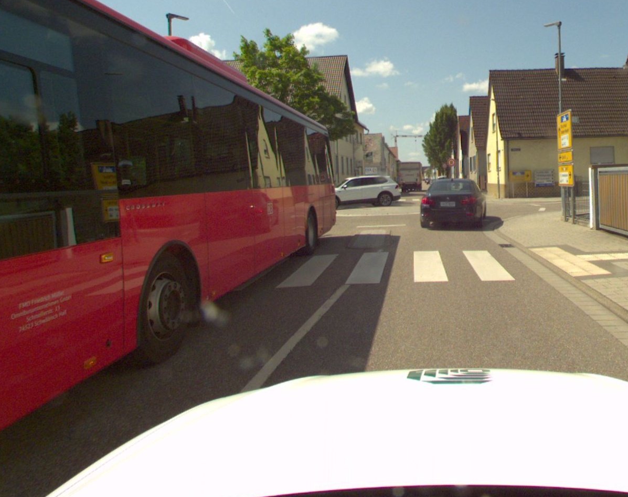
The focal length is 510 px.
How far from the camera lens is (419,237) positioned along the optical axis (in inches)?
503

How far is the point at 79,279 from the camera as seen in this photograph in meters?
3.81

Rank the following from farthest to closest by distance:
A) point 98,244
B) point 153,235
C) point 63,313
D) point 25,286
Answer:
point 153,235 > point 98,244 > point 63,313 > point 25,286

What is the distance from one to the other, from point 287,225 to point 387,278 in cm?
209

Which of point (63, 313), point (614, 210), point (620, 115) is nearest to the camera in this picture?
point (63, 313)

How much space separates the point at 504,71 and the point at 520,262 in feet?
95.0

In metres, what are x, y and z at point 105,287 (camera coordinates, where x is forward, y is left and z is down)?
(4.08, 1.36, 0.23)

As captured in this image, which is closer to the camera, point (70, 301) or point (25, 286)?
point (25, 286)

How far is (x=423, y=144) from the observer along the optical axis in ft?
235

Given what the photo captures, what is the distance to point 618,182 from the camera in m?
10.4

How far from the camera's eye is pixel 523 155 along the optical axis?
97.8ft

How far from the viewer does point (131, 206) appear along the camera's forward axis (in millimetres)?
4403

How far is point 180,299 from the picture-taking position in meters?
5.19

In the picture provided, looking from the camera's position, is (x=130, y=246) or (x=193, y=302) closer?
(x=130, y=246)

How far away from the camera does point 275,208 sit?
827cm

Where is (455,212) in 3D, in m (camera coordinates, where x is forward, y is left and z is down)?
(13.70, -3.96, -0.95)

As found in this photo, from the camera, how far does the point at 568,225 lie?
13334mm

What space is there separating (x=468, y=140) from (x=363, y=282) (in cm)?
4619

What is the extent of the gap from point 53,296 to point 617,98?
3563cm

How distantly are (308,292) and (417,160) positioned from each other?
175ft

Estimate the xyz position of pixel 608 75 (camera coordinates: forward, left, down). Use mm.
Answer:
(31034, -20686, -11833)

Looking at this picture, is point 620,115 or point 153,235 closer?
point 153,235

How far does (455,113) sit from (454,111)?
0.35m
